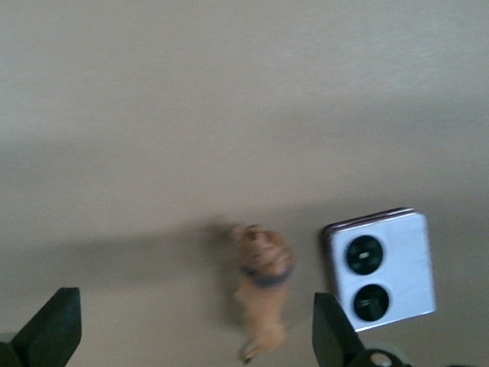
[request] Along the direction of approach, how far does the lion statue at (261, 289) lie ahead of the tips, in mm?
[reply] 87 millimetres
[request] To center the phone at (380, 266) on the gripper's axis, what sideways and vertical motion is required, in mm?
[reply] 129 millimetres right, 25 millimetres down
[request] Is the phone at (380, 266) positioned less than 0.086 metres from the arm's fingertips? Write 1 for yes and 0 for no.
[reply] 0
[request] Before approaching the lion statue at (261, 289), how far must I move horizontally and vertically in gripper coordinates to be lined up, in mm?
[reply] 35 millimetres right, 25 millimetres down
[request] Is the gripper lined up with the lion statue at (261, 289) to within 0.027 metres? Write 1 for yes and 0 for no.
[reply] 0
